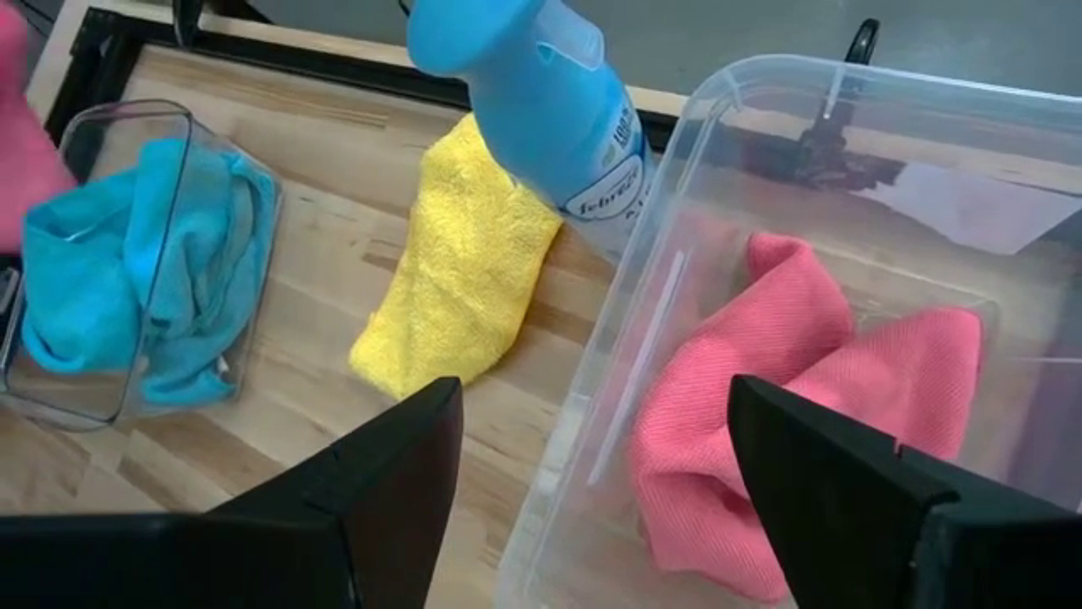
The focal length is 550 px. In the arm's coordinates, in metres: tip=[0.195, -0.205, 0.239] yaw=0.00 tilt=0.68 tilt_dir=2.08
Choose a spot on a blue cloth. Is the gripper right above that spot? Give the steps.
Blue cloth: pixel (144, 263)
Going straight down, the gripper lands at: (699, 417)
Gap right in the picture ~ -0.387 m
Gap up in the picture ~ 0.111 m
Picture right, in the arm's axes = (cos(yaw), sin(yaw)) = (cos(0.00), sin(0.00)) = (1.000, 0.000)
Picture up, in the arm's axes = (-sin(yaw), cos(yaw)) = (0.000, 1.000)
Move = gap right * picture right + gap up * picture up = -0.387 * (1.000, 0.000) + 0.111 * (0.000, 1.000) = (-0.387, 0.111) m
New position = tip + move = (0.195, -0.205) + (-0.387, 0.111) = (-0.192, -0.094) m
Length of the move = sqrt((-0.387)**2 + 0.111**2) = 0.403 m
Lined up (within 0.02 m)? 0.403 >= 0.02, so no
